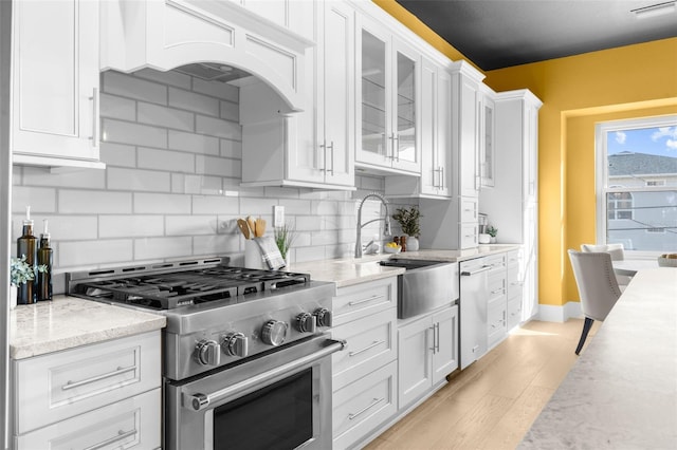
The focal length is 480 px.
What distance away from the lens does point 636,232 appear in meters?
5.58

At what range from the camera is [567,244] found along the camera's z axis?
5828 millimetres

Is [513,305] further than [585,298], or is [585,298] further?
[513,305]

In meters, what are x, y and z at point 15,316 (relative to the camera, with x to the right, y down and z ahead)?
(-0.95, 0.27, 1.40)

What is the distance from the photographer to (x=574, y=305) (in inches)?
226

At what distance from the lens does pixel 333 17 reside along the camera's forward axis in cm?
270

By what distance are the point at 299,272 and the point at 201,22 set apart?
1239mm

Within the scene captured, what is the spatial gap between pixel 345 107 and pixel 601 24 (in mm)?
3366

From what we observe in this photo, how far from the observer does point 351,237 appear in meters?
3.41

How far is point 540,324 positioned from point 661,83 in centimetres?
284

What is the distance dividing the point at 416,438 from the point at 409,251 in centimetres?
167

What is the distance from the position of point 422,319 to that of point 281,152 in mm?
1339

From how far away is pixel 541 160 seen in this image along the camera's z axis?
222 inches

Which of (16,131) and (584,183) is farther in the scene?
(584,183)

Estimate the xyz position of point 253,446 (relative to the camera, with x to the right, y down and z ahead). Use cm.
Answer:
(-30, 77, 167)

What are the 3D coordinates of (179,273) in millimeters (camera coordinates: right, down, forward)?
(-723, 219, 2174)

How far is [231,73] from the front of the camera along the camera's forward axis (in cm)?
226

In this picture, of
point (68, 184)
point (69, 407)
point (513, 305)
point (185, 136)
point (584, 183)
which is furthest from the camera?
point (584, 183)

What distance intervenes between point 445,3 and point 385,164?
1.89 m

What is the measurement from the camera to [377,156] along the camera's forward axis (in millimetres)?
3090

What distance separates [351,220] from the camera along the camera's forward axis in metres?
3.41

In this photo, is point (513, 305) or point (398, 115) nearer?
point (398, 115)

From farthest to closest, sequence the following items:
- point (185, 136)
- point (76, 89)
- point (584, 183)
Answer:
1. point (584, 183)
2. point (185, 136)
3. point (76, 89)
